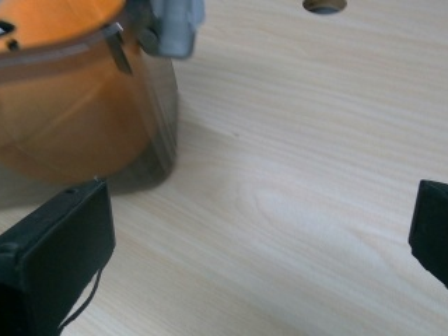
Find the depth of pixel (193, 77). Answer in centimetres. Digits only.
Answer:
30.0
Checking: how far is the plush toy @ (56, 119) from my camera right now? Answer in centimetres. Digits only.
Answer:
16.4
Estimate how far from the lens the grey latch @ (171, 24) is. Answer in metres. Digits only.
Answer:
0.154
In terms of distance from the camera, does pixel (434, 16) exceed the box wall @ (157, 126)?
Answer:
Yes
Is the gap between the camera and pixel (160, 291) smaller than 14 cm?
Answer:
No
